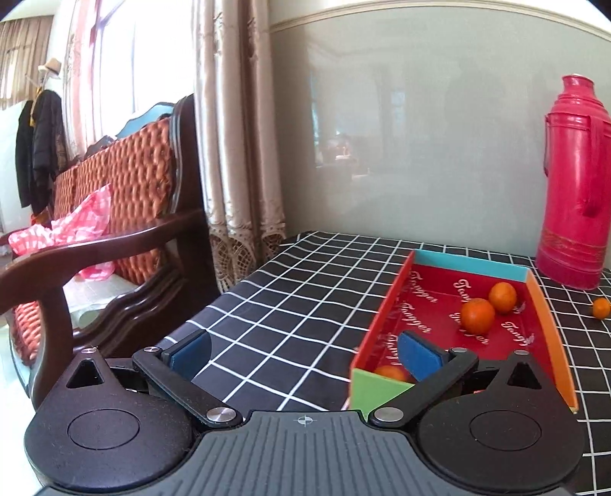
Where along the depth axis is the point at (387, 363), counting from the camera in centimetres? -> 24.3 cm, roughly.
Where along the depth axis is the point at (243, 365), counting from the camera in centimetres? -> 25.8 cm, roughly.
Where along the depth axis is the point at (366, 153), counting from the camera in centimetres? -> 56.4 cm, roughly.
